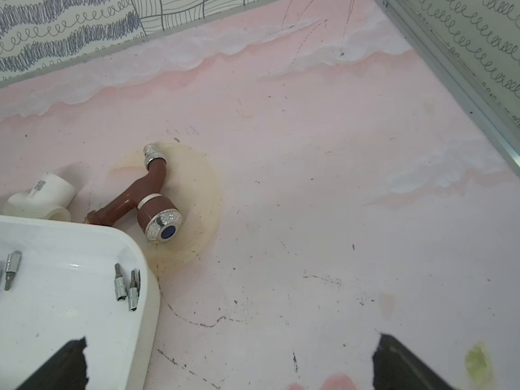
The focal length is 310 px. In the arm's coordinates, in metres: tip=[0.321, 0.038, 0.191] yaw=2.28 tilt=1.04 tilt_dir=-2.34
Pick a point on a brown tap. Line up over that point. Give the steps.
Brown tap: pixel (159, 216)
Spot straight below the gripper: (261, 376)
Offset right in the image ≈ -0.085 m
Offset up in the image ≈ 0.115 m
Image right, in the arm's axes = (cos(yaw), sin(yaw)) = (cos(2.28), sin(2.28)) = (-0.651, 0.759)
Image up, in the arm's axes = (-sin(yaw), cos(yaw)) = (-0.759, -0.651)
Move = offset right * image right + offset up * image up = -0.085 * (-0.651, 0.759) + 0.115 * (-0.759, -0.651) = (-0.032, -0.139) m
New position = tip + move = (0.321, 0.038) + (-0.032, -0.139) = (0.289, -0.101) m
Distance to move = sqrt((-0.032)^2 + (-0.139)^2) = 0.143 m
Lined up to begin with (within 0.02 m)? 0.143 >= 0.02, so no
